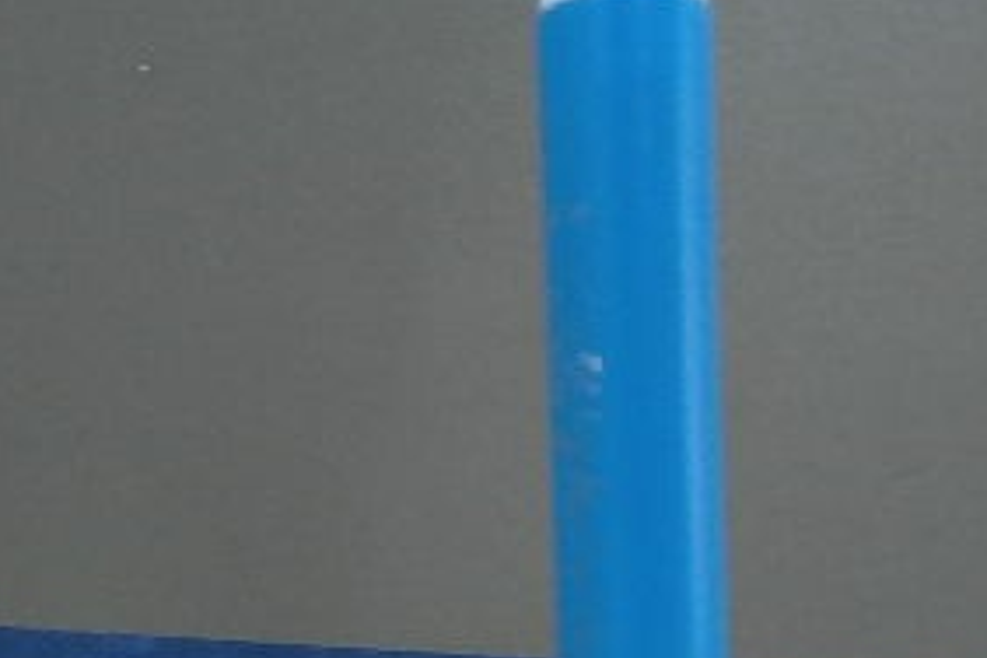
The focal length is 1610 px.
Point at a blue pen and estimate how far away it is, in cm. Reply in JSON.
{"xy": [624, 12], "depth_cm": 12.9}
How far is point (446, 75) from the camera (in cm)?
36.9
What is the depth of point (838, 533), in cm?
37.0
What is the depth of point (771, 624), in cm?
36.9
